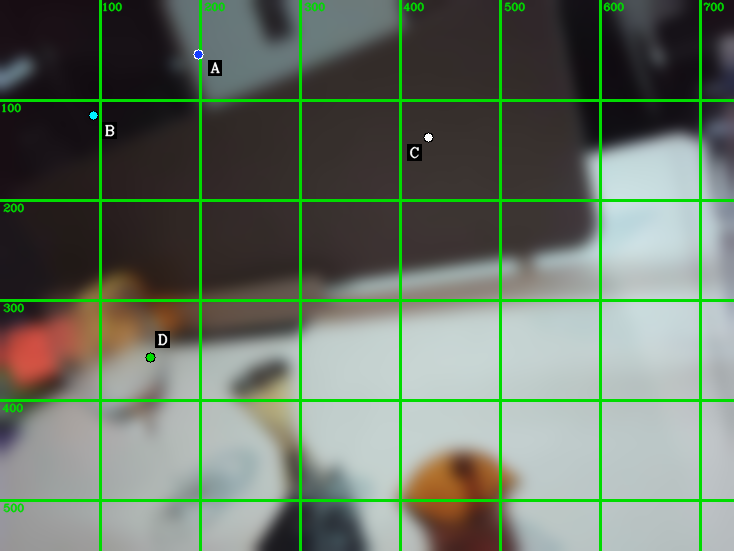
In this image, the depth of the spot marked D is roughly 16.5 inches.
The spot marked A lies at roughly 100.2 inches from the camera.
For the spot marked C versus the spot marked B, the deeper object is the spot marked B.
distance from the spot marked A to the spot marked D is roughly 98.4 inches
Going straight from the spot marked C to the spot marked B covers 96.7 inches.
